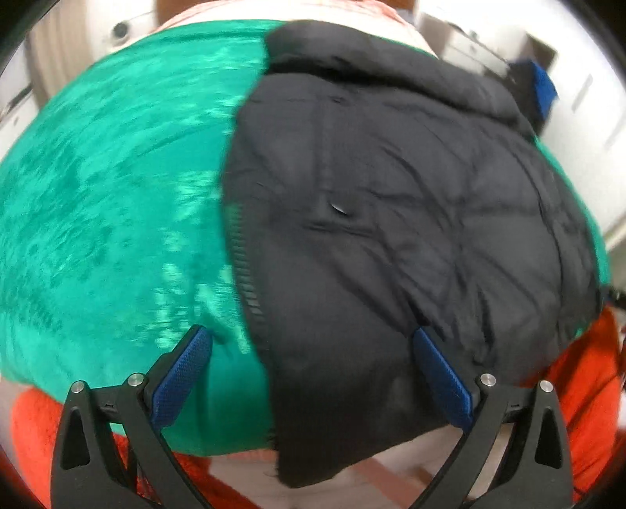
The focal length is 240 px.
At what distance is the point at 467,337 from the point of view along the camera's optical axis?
9.8 centimetres

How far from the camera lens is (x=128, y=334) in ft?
0.26

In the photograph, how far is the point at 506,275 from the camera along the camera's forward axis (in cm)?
11.3

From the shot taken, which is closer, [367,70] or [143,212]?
[143,212]

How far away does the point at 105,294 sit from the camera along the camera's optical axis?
0.08m

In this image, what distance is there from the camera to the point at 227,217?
108 millimetres

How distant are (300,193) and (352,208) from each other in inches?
1.08

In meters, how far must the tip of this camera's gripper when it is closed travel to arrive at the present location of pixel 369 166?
0.10

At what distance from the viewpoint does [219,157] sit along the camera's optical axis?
0.13 m

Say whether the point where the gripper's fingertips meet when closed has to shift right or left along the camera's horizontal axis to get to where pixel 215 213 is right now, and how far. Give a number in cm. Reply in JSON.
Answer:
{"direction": "left", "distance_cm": 4.7}

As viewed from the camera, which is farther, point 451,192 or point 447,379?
point 451,192

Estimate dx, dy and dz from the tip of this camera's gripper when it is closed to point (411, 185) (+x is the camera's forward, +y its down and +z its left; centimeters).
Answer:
(0.2, -7.9, -6.1)

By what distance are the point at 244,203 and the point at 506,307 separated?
0.16 metres

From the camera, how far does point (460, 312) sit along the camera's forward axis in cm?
10.4

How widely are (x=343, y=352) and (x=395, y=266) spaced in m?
0.05

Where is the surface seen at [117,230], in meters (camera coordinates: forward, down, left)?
(0.098, -0.015, 0.104)

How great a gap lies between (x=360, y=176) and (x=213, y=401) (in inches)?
5.31

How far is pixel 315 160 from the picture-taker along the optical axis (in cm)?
12.9

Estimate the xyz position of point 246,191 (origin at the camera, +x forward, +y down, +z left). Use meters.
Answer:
(0.116, -0.034, 0.033)

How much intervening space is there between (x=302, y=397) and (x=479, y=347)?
0.09 metres

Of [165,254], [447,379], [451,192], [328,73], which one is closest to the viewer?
[447,379]

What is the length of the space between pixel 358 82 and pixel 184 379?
27.0 centimetres

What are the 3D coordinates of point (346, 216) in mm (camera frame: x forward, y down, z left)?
(116, -21, -18)

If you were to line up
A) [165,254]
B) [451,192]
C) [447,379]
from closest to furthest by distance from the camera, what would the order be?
1. [447,379]
2. [165,254]
3. [451,192]

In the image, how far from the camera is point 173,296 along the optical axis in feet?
0.30

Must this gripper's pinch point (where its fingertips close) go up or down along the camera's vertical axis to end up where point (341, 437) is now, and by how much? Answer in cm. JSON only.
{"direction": "down", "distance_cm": 3.8}

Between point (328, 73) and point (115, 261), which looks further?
point (328, 73)
